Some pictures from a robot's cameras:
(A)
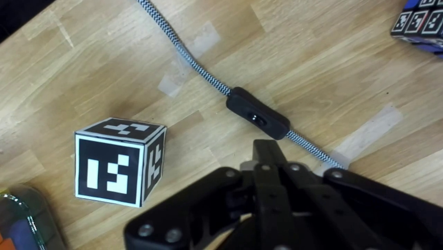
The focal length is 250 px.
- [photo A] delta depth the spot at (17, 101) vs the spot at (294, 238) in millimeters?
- 167 mm
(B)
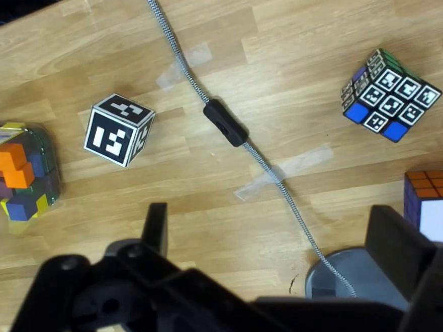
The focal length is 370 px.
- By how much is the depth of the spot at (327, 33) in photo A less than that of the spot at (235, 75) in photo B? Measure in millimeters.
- 196 mm
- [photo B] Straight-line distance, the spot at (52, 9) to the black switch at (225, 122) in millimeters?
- 234 mm
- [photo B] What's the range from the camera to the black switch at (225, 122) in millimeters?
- 410 mm
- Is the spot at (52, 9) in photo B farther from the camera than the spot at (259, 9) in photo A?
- yep
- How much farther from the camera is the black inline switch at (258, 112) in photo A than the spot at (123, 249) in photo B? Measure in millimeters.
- 95 mm
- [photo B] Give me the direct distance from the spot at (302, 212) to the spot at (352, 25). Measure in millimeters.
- 217 mm
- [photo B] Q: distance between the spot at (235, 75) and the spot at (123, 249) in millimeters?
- 321 mm
